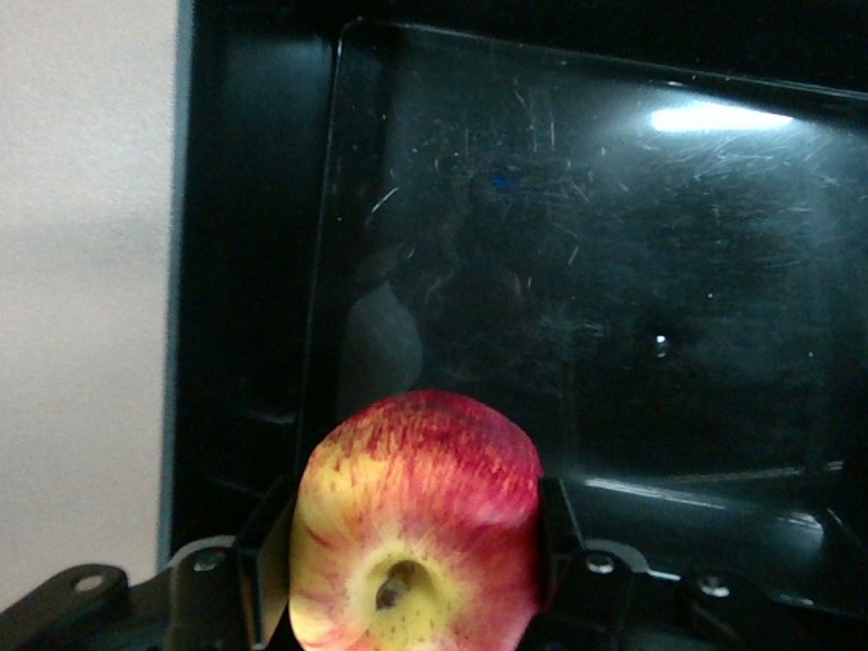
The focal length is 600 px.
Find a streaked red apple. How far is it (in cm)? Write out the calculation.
Location: (415, 525)
Endpoints: (293, 524), (535, 530)
Span in pixels = √((535 − 293)² + (530 − 524)²) = 242 px
Actual span ≈ 5.5 cm
Distance = focal length × actual span ÷ span in pixels = 600 × 5.5 ÷ 242 = 13.6 cm
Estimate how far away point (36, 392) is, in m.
0.288
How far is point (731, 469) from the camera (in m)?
0.261
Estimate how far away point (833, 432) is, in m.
0.253
